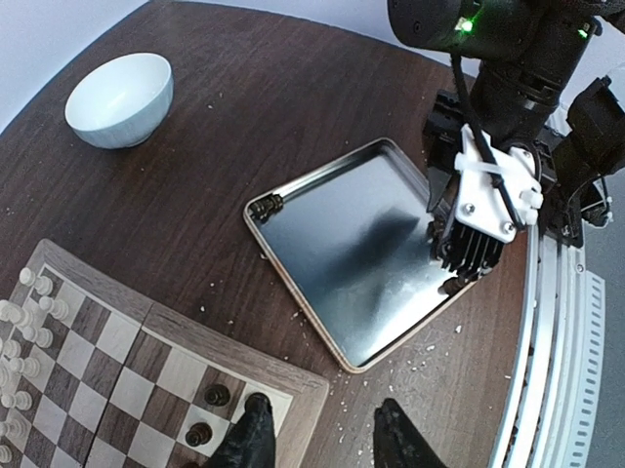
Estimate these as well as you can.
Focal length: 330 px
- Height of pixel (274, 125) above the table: 0 mm
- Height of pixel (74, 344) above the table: 26 mm
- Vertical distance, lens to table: 257 mm
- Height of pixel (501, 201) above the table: 128 mm
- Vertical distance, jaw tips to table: 151 mm
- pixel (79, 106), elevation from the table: 56 mm
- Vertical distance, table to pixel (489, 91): 150 mm
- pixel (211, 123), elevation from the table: 0 mm
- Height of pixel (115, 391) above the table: 26 mm
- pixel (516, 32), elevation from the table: 200 mm
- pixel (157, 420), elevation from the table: 25 mm
